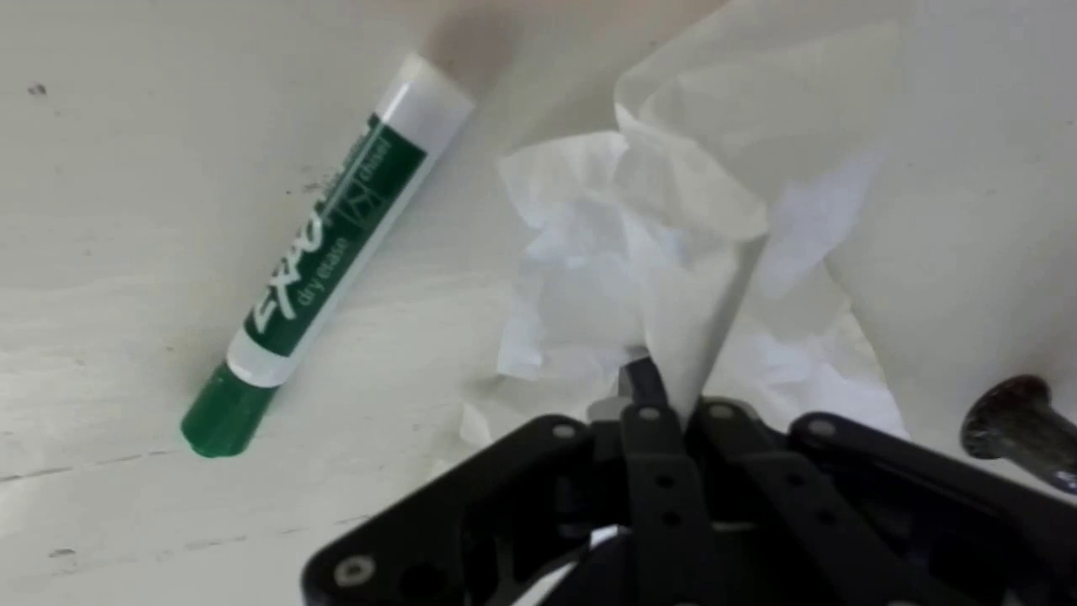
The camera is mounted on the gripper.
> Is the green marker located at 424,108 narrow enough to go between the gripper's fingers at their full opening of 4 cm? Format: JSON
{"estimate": true}
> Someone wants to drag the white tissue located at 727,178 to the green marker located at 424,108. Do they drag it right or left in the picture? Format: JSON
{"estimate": "left"}
